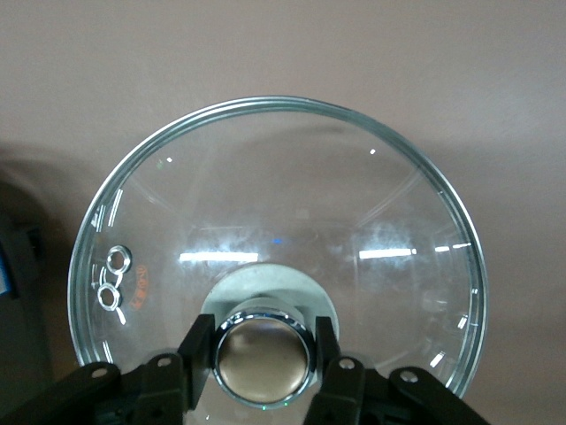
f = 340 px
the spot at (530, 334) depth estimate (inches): 14
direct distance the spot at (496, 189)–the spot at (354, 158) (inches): 6
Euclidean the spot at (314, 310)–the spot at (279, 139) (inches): 7
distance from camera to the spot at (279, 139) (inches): 12
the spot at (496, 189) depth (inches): 13
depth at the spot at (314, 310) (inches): 6
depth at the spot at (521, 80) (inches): 13
